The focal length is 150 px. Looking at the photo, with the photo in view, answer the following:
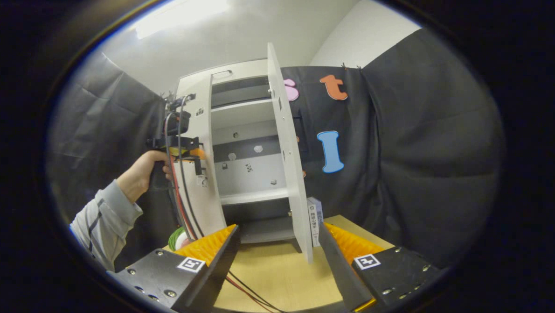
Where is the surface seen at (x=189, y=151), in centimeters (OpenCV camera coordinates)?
(-24.8, -2.0, 37.1)

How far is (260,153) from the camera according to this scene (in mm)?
856

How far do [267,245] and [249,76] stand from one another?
95.2 cm

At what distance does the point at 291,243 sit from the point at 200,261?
29.11 inches

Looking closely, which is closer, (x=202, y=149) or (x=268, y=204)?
(x=202, y=149)

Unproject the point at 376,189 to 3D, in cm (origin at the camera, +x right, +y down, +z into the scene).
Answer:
(73.0, 26.9, 90.5)

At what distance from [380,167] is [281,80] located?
95.4cm

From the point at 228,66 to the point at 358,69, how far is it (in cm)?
105.5

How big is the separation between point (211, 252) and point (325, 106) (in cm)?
105.2

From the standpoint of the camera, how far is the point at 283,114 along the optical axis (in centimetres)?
36.0

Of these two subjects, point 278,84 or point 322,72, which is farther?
point 322,72

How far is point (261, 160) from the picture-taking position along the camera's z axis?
85.6 centimetres

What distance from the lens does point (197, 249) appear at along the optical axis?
8.2 cm

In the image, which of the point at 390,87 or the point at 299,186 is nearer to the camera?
the point at 299,186

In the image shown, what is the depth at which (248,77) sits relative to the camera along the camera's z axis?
0.610 meters

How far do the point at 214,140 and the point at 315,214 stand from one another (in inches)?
29.02

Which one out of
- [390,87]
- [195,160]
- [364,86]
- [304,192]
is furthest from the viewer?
[364,86]

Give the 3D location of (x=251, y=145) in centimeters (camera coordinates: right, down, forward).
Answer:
(-15.3, -7.0, 85.8)

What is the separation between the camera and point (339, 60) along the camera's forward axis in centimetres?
124.3

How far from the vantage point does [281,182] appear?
853 millimetres

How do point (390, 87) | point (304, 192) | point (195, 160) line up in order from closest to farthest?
point (304, 192), point (195, 160), point (390, 87)

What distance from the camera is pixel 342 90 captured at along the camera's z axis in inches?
37.07

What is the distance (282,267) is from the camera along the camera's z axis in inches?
17.17
